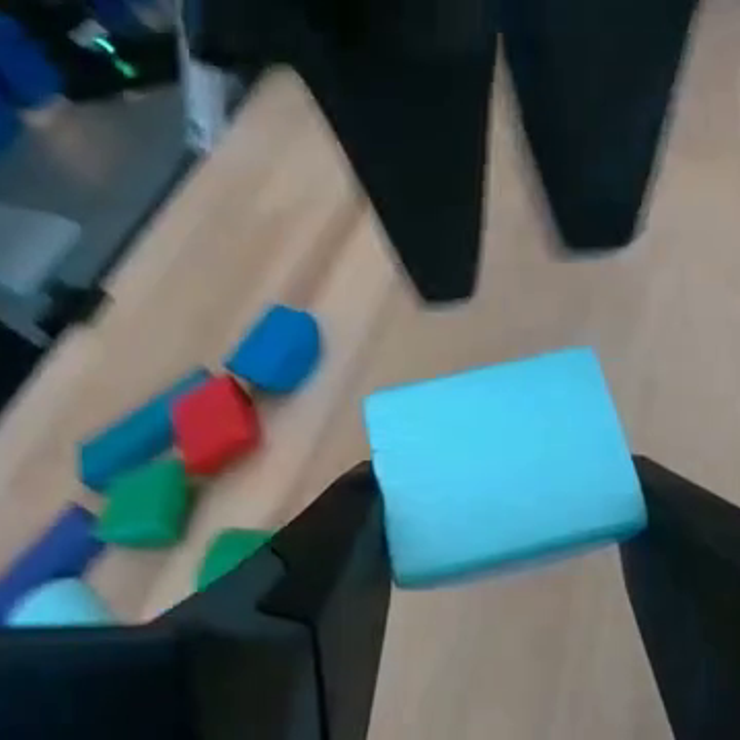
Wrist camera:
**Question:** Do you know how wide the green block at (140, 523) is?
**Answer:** 33 millimetres

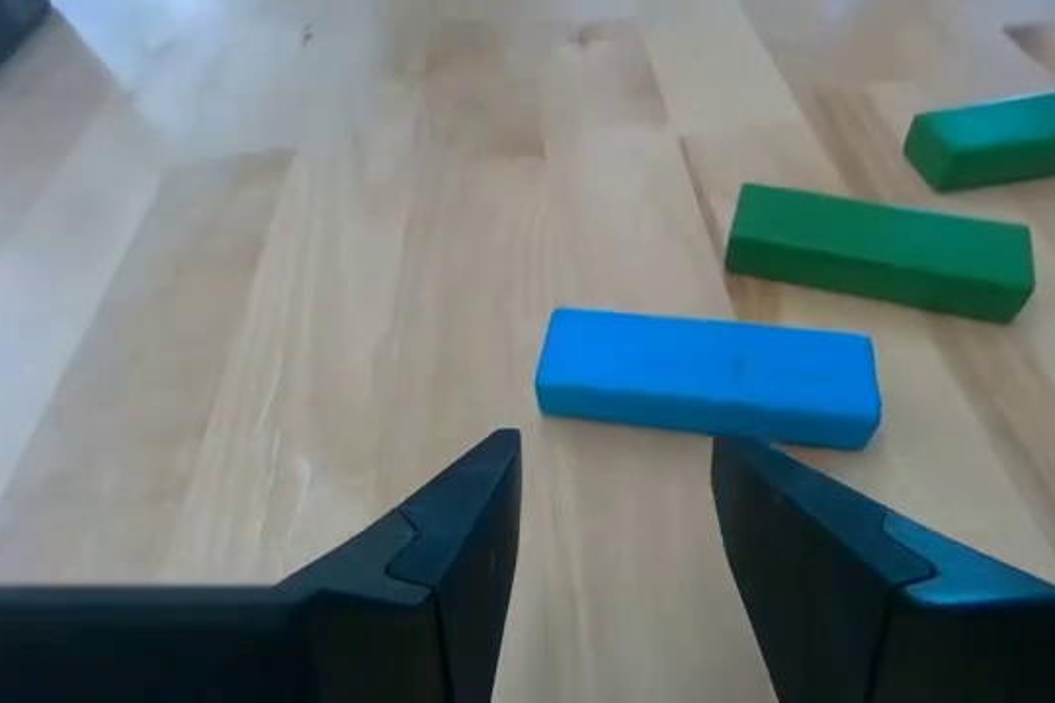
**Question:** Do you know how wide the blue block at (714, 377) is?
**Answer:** 27 millimetres

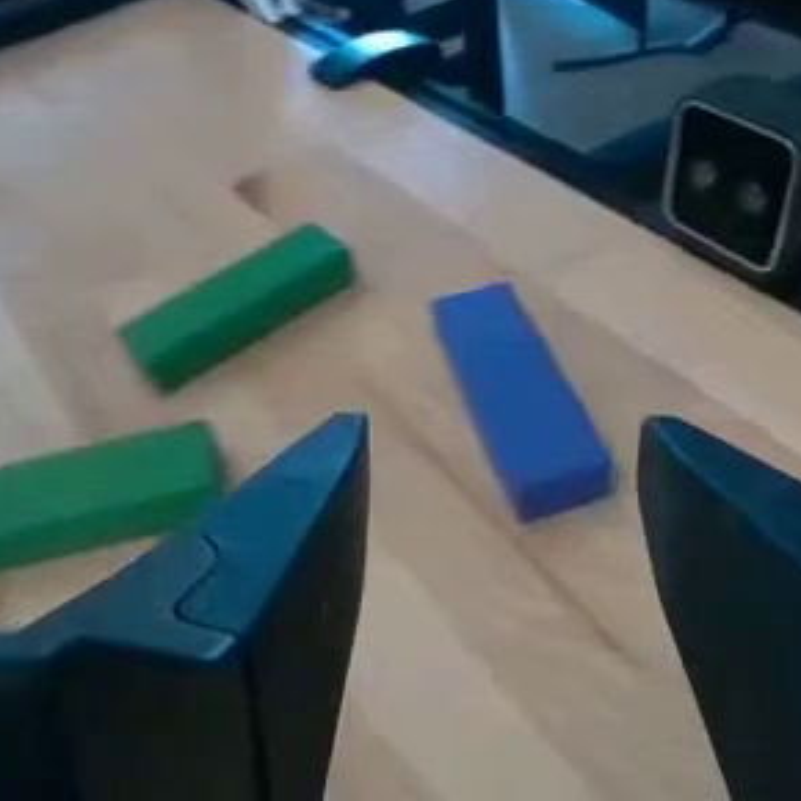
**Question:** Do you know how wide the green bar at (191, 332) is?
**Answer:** 26 millimetres

